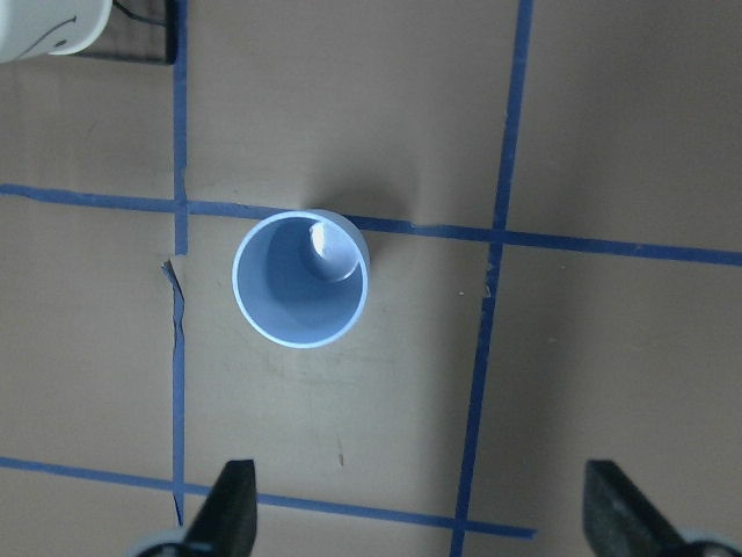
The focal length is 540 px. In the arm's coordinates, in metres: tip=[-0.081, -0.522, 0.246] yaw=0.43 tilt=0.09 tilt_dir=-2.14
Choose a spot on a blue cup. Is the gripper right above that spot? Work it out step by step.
Blue cup: pixel (299, 269)
Where the gripper would land: (416, 301)
Error right in the image ≈ -0.087 m
Error up in the image ≈ 0.028 m
Image right, in the arm's axes = (cos(yaw), sin(yaw)) = (cos(0.43), sin(0.43)) = (0.909, 0.417)
Image up, in the arm's axes = (-sin(yaw), cos(yaw)) = (-0.417, 0.909)
Move = error right × image right + error up × image up = -0.087 × (0.909, 0.417) + 0.028 × (-0.417, 0.909) = (-0.091, -0.011) m
Target = tip + move = (-0.081, -0.522) + (-0.091, -0.011) = (-0.172, -0.533) m
Length of the move = √((-0.091)² + (-0.011)²) = 0.092 m
Lined up (within 0.02 m)? 0.092 ≥ 0.02, so no
